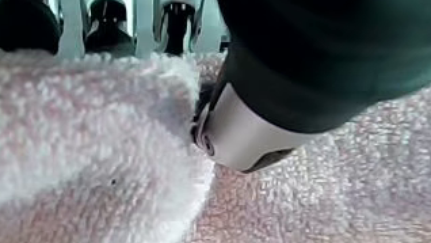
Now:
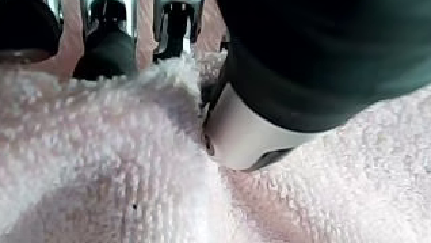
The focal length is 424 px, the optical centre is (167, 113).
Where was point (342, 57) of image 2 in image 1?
on the gripper
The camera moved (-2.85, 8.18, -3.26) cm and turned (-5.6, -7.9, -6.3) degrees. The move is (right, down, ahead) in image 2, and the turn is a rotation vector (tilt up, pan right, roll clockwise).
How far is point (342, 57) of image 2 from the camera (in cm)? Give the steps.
Match in image 1: it moves with the camera, so can't triangulate
Estimated depth ≈ 6.2 cm
